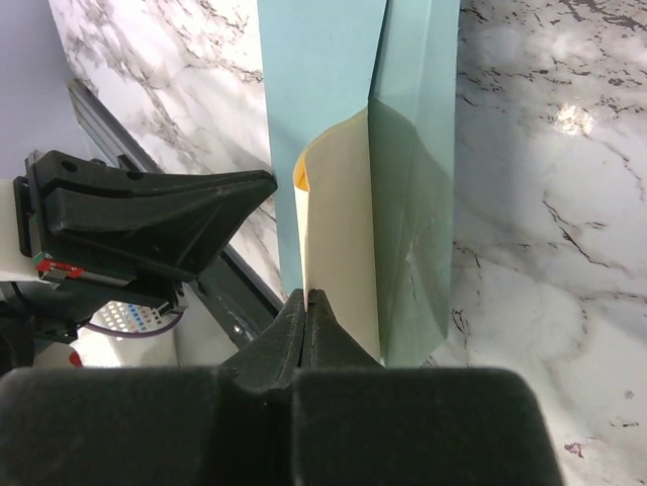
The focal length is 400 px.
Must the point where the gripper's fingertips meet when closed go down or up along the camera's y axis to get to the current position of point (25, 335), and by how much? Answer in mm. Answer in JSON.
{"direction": "down", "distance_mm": 32}

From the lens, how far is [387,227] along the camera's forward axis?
0.577 ft

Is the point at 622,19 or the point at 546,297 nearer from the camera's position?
the point at 622,19

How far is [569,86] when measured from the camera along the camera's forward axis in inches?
4.54

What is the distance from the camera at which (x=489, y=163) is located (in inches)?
5.66

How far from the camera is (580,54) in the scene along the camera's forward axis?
0.11 meters

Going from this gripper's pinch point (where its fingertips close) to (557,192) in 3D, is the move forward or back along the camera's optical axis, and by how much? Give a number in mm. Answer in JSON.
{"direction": "back", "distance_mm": 19}

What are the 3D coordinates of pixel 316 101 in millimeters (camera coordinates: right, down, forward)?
(-5, -71, 197)

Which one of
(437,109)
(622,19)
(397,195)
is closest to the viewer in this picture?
(622,19)

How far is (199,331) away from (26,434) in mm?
594

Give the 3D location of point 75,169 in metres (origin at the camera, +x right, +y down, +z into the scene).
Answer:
(-0.130, -0.039, 0.203)

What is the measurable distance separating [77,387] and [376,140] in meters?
0.15

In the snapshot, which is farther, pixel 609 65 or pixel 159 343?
pixel 159 343

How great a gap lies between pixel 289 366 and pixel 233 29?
0.22 m

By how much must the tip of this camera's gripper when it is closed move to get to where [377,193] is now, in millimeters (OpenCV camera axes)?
(29, -42, 26)

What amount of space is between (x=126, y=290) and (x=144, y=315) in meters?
0.53

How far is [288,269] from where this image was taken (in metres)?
0.29

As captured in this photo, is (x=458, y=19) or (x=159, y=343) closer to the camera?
(x=458, y=19)

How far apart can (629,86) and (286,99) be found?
0.510 ft

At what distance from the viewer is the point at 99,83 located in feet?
1.57

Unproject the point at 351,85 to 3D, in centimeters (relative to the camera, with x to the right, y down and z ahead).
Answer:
(1.1, -7.1, 17.5)

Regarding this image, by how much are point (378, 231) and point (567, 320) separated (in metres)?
0.08

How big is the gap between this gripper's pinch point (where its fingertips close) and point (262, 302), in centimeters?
22.3

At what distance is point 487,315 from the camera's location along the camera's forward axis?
0.17 meters

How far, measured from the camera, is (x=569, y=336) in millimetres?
147

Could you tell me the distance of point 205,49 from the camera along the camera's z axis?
0.26m

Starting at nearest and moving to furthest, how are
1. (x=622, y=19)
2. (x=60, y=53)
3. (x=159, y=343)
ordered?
(x=622, y=19)
(x=60, y=53)
(x=159, y=343)
